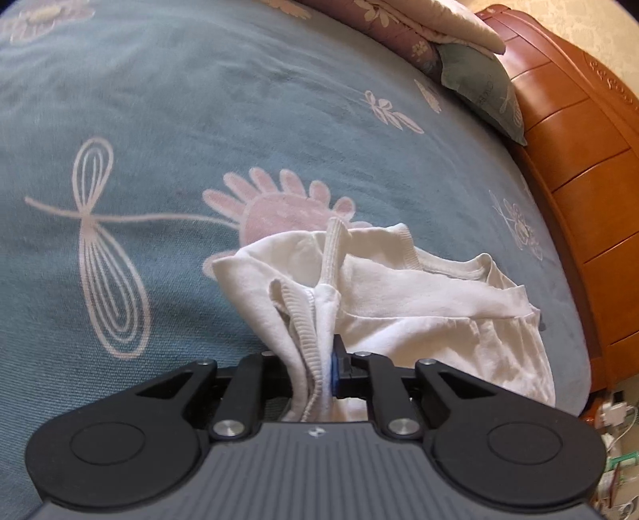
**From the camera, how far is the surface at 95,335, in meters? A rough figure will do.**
0.11

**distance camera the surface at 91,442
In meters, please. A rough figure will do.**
0.04

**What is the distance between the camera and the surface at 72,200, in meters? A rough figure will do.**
0.12

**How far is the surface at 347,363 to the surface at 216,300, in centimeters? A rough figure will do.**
8

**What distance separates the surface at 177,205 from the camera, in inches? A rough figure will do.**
6

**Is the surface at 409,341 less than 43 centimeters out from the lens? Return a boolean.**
True

